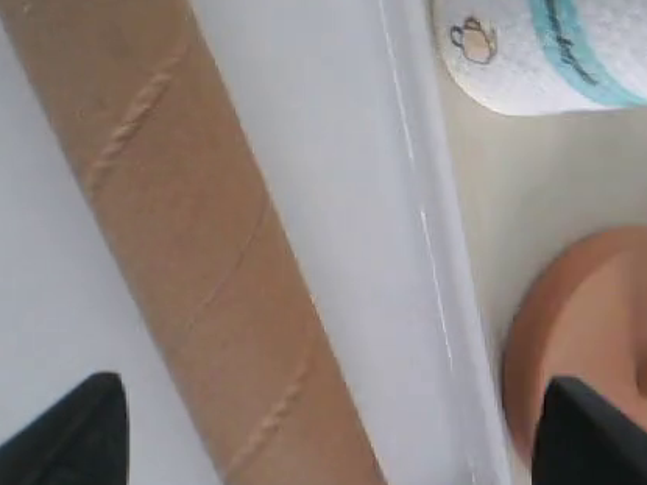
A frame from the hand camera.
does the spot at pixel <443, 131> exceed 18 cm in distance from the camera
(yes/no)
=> yes
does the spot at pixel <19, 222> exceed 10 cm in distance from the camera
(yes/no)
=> yes
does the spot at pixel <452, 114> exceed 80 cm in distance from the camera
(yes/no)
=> no
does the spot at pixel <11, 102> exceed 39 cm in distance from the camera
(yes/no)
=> no
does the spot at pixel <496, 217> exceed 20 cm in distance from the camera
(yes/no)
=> yes
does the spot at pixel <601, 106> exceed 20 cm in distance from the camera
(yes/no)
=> yes
